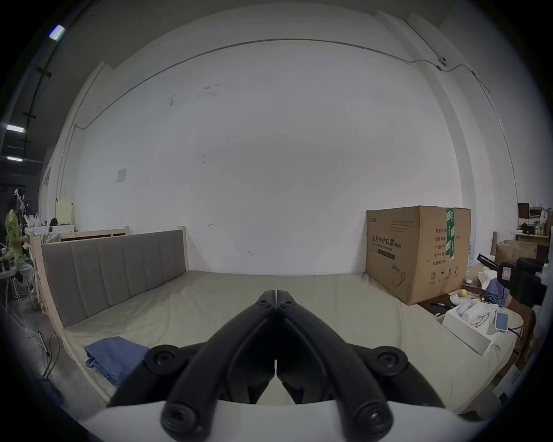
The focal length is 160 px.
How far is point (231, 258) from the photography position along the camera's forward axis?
1.260 metres

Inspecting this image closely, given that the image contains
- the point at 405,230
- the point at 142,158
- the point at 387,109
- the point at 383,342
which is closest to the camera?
the point at 383,342

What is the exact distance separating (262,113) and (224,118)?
1.156ft

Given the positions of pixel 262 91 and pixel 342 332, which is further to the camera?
pixel 262 91

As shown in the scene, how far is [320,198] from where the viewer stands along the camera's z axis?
1197 mm

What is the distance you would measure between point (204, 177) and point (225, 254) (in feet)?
2.205

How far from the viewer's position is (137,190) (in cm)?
132.1

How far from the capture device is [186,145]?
1279 mm

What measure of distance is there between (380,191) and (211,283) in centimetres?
146.5

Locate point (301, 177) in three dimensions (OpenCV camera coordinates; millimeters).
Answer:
(188, -337, 1207)

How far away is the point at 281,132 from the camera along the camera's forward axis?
1.212 meters

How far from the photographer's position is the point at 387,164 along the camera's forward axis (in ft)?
3.724

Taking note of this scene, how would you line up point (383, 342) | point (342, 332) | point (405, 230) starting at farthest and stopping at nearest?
point (405, 230) > point (342, 332) > point (383, 342)

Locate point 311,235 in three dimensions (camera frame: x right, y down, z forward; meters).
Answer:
(0.257, 0.106, 1.208)

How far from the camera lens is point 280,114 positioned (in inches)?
47.63

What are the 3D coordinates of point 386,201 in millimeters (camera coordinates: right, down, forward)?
(904, -166, 1147)

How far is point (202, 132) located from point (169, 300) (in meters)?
1.379

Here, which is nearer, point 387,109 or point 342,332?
point 342,332

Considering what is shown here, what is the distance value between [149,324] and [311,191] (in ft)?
4.169

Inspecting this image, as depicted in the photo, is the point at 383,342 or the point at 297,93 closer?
the point at 383,342

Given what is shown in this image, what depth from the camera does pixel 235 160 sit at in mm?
1249

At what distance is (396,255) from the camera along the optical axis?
2.462 ft

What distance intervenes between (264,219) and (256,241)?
0.581 feet
